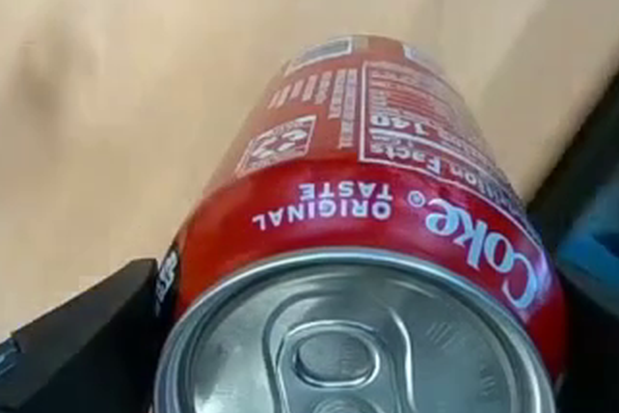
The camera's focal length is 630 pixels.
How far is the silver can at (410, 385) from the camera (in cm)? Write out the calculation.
Physical size ≈ 5.1 cm
Endpoints: (156, 384), (549, 387)
Size in pixels = sqrt((549 - 156)^2 + (387 - 384)^2) = 393 px
Distance from the camera = focal length * physical size / size in pixels = 630 * 5.1 / 393 = 8.2 cm
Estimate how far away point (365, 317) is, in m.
0.080
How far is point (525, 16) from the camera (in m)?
0.283
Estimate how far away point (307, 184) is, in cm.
8.4
